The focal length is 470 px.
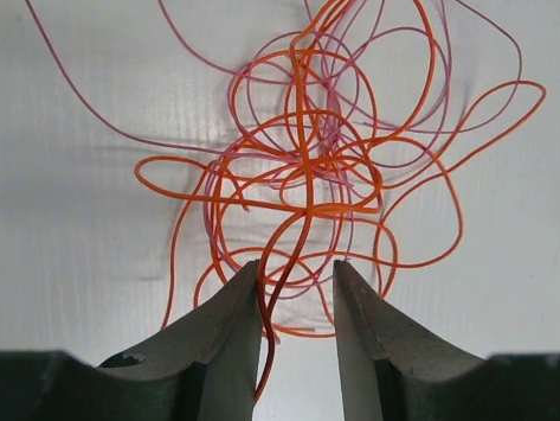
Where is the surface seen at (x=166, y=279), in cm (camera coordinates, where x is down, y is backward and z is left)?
(3.4, -23.2, 5.6)

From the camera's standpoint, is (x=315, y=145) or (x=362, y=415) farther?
(x=315, y=145)

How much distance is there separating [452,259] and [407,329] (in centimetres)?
21.8

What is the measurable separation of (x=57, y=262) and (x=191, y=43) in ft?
0.385

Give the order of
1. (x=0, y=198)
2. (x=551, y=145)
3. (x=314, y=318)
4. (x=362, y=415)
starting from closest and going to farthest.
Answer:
(x=362, y=415) < (x=0, y=198) < (x=314, y=318) < (x=551, y=145)

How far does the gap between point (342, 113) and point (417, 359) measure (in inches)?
7.54

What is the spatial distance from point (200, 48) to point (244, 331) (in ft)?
0.522

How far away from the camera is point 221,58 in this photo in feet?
0.728

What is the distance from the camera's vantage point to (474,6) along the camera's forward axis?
0.261m

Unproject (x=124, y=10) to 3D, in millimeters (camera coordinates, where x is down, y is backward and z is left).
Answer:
(-87, -205, 67)

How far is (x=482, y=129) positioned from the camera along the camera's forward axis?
278 millimetres

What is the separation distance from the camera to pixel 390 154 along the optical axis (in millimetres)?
261

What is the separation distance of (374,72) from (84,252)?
0.564 feet

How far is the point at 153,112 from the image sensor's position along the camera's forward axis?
21.6 cm

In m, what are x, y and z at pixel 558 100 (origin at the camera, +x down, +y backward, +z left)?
(-0.072, -0.293, -0.182)

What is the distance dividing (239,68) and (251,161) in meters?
0.045

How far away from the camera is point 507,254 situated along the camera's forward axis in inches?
11.92

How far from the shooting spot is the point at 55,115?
20.4 centimetres

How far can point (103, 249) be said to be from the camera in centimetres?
22.0

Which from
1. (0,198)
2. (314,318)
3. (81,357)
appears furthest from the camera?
(314,318)

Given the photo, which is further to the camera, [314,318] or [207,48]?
[314,318]

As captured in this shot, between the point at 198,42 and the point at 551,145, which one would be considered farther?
the point at 551,145

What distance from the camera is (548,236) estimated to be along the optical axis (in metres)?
0.312
